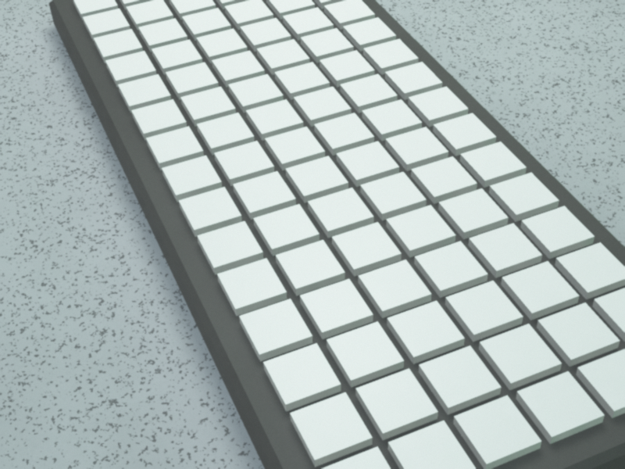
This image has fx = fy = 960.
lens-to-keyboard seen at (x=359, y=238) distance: 30.0 cm.
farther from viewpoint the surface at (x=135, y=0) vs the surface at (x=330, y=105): The surface at (x=135, y=0).
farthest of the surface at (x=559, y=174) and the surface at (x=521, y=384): The surface at (x=559, y=174).
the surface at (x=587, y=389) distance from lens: 25.7 cm.
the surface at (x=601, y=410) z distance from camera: 25.2 cm.
